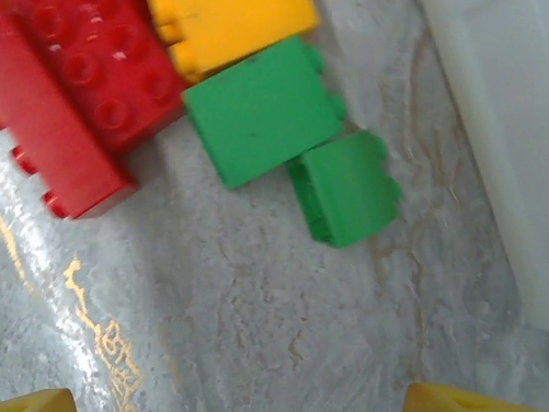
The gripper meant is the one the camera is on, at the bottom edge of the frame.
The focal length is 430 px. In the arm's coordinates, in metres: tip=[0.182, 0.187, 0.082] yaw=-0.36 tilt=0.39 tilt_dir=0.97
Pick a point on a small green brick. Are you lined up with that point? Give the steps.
Small green brick: pixel (344, 190)
Spot straight below the gripper: (221, 327)
Error right in the image: about 0.037 m
Error up in the image: about 0.049 m
Image right, in the arm's axes = (cos(yaw), sin(yaw)) = (cos(-0.36), sin(-0.36)) = (0.936, -0.352)
Image up, in the arm's axes = (-sin(yaw), cos(yaw)) = (0.352, 0.936)
Move = error right * image right + error up * image up = 0.037 * (0.936, -0.352) + 0.049 * (0.352, 0.936) = (0.052, 0.033) m
New position = tip + move = (0.182, 0.187) + (0.052, 0.033) = (0.234, 0.220) m
Distance to move = sqrt(0.052^2 + 0.033^2) = 0.062 m
Lined up (within 0.02 m)? 0.062 >= 0.02, so no
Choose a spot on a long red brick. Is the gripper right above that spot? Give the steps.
Long red brick: pixel (32, 118)
Spot straight below the gripper: (221, 327)
Error right in the image: about -0.054 m
Error up in the image: about 0.070 m
Image right, in the arm's axes = (cos(yaw), sin(yaw)) = (cos(-0.36), sin(-0.36)) = (0.936, -0.352)
Image up, in the arm's axes = (-sin(yaw), cos(yaw)) = (0.352, 0.936)
Move = error right * image right + error up * image up = -0.054 * (0.936, -0.352) + 0.070 * (0.352, 0.936) = (-0.026, 0.085) m
New position = tip + move = (0.182, 0.187) + (-0.026, 0.085) = (0.156, 0.272) m
Distance to move = sqrt((-0.026)^2 + 0.085^2) = 0.089 m
Lined up (within 0.02 m)? 0.089 >= 0.02, so no
